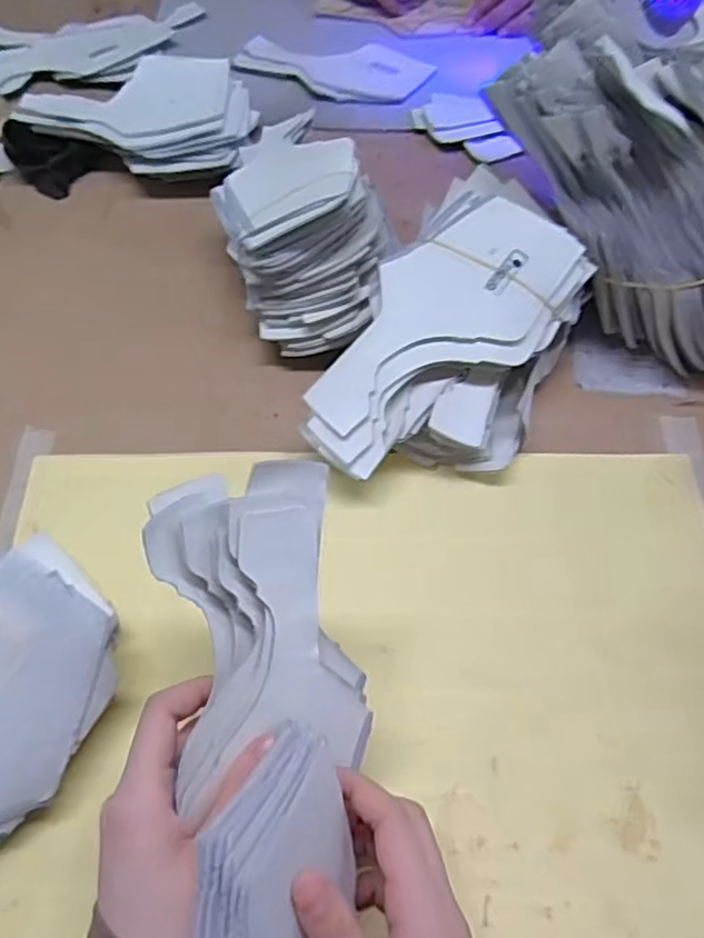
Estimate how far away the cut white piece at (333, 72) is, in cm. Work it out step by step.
Edge pixels: (233, 59), (433, 75)
Physical size ≈ 20.5 cm
Size in the image = √((433 − 233)² + (75 − 59)²) = 201 px
Focal length ≈ 690 px
Distance from the camera = focal length × physical size ÷ size in the image = 690 × 20.5 ÷ 201 = 70.4 cm
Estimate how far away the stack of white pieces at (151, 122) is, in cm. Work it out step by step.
Edge pixels: (12, 115), (259, 115)
Physical size ≈ 22.8 cm
Size in the image = 259 − 12 = 247 px
Distance from the camera = focal length × physical size ÷ size in the image = 690 × 22.8 ÷ 247 = 63.7 cm
